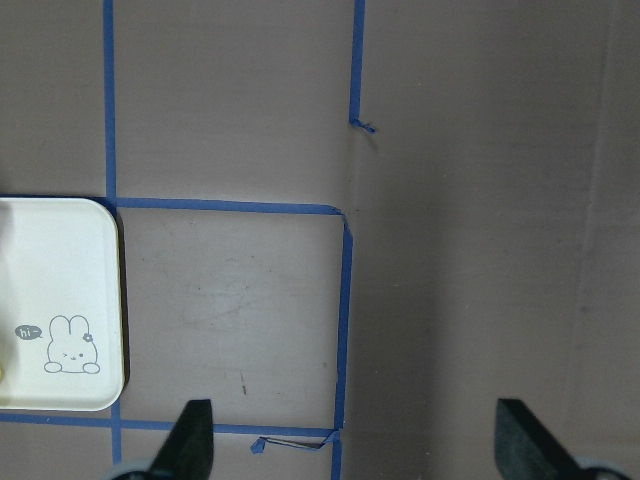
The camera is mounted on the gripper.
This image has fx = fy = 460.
What depth does the camera see pixel 285,267 at? It's 18.7 inches away.
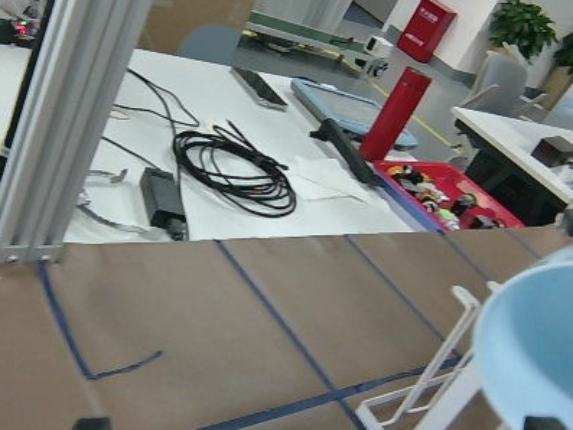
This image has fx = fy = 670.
What depth does the camera see pixel 46,127 at? It's 20.9 inches away.
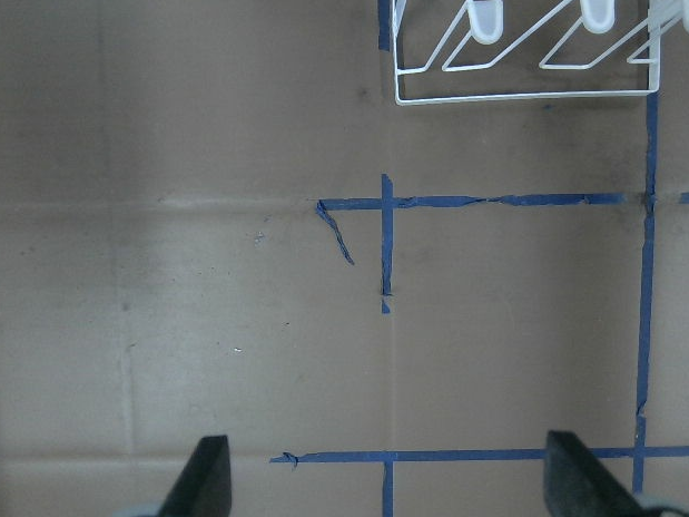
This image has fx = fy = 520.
What depth does the camera see pixel 450,201 at? It's 18.6 inches away.
